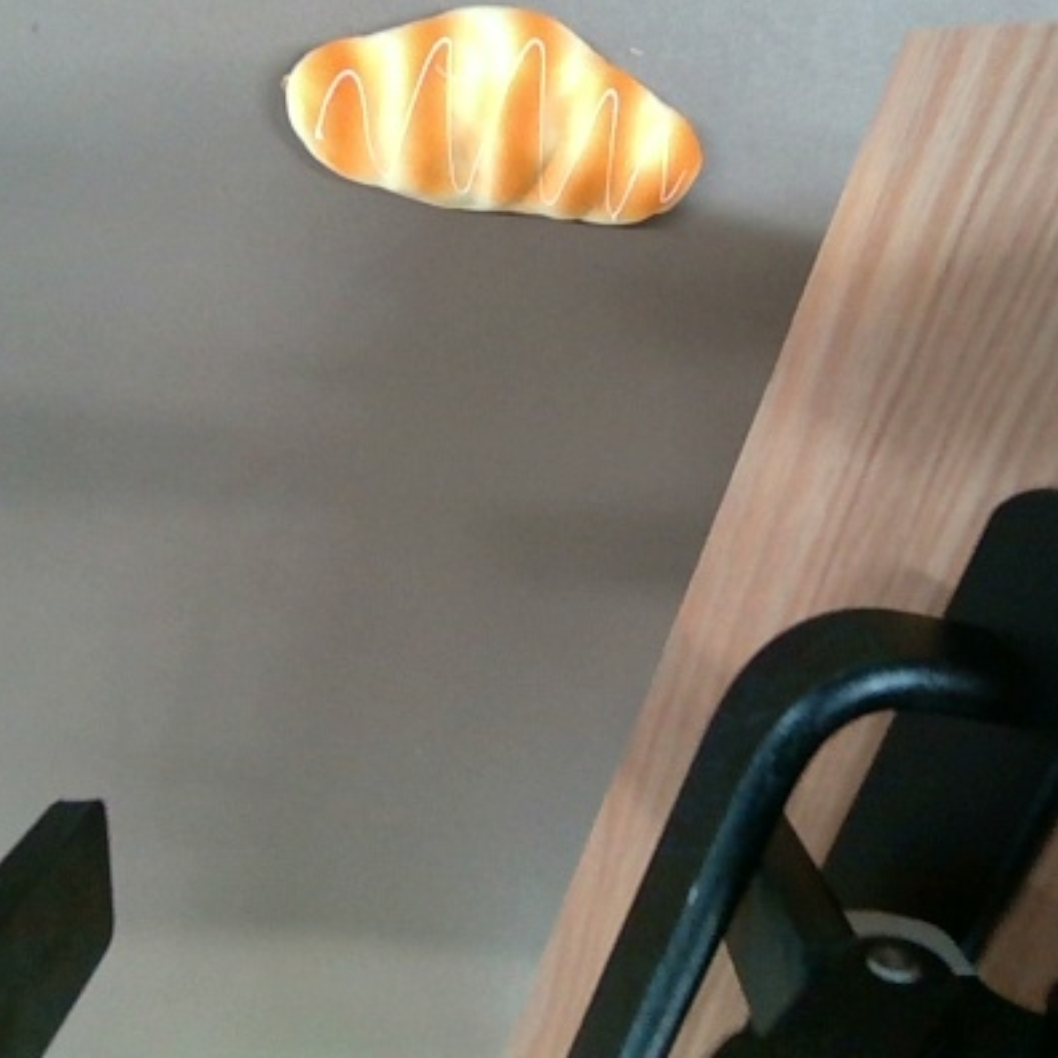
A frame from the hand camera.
Considering only width, is the croissant toy narrow enough to pass between fingers opened to 3.4 centimeters?
Answer: No.
Given that the black bar handle won't move, must the croissant toy go left or right to reach it?
Answer: Right.
In image coordinates, must the croissant toy move up or down to reach the black bar handle?
Answer: Down.
